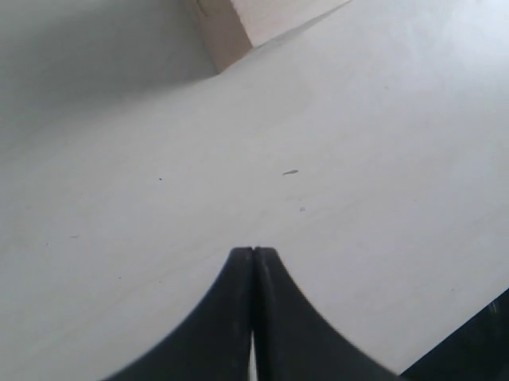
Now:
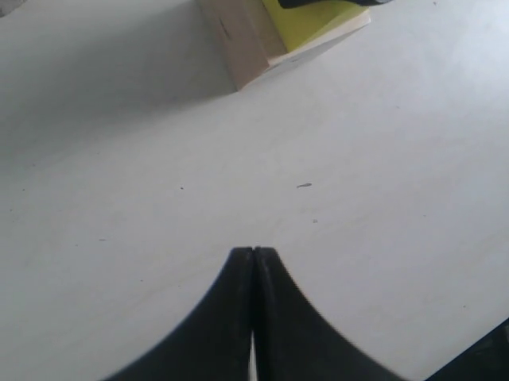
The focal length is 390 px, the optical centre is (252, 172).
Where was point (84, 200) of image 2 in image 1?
[54, 196]
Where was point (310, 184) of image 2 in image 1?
[297, 171]
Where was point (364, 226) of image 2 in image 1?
[353, 213]
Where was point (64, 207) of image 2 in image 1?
[31, 205]
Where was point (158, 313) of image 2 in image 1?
[140, 311]
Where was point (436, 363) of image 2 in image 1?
[424, 346]
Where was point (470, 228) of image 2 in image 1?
[458, 210]
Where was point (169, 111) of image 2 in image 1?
[144, 97]
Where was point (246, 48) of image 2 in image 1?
[226, 27]
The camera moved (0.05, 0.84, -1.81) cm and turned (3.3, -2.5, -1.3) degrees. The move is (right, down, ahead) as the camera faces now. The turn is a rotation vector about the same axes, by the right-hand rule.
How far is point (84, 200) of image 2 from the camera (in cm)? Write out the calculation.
Match in image 1: (54, 196)
Lens distortion: small
With the camera's turn undone = (54, 196) rotated by (-3.3, 2.5, 1.3) degrees = (73, 214)
Parallax in y = 214 − 200 = 14 px
Pixels from centre = 214 − 172 = 42 px
Depth = (focal length × move down − pixels from centre × move ahead) / parallax = (390 × 0.84 − 42 × (-1.81)) / 14 = (327.6 − (-76.02)) / 14 = 403.62 / 14 = 28.8 cm
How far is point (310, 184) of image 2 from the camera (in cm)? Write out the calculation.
Match in image 1: (297, 171)
Lens distortion: small
With the camera's turn undone = (297, 171) rotated by (-3.3, 2.5, 1.3) degrees = (314, 195)
Parallax in y = 195 − 184 = 11 px
Pixels from centre = 195 − 172 = 23 px
Depth = (focal length × move down − pixels from centre × move ahead) / parallax = (390 × 0.84 − 23 × (-1.81)) / 11 = (327.6 − (-41.63)) / 11 = 369.23 / 11 = 33.6 cm
